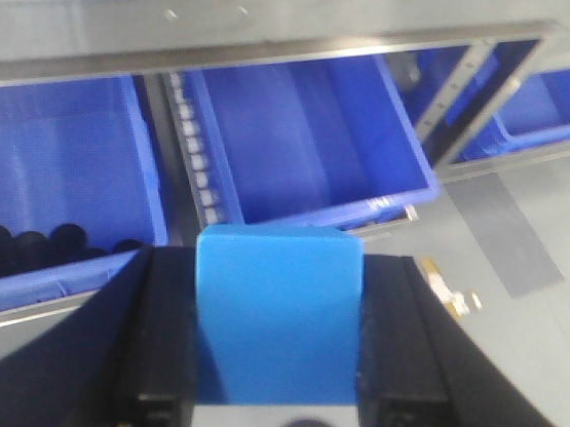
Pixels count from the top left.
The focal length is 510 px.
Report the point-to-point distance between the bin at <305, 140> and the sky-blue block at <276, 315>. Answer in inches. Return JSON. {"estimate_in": 33.5}
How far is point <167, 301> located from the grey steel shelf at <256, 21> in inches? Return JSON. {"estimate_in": 15.3}
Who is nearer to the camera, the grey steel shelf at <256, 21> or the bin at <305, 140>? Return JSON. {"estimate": "grey steel shelf"}
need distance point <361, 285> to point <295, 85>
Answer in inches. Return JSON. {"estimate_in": 36.9}
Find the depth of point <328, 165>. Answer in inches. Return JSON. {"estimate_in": 36.5}
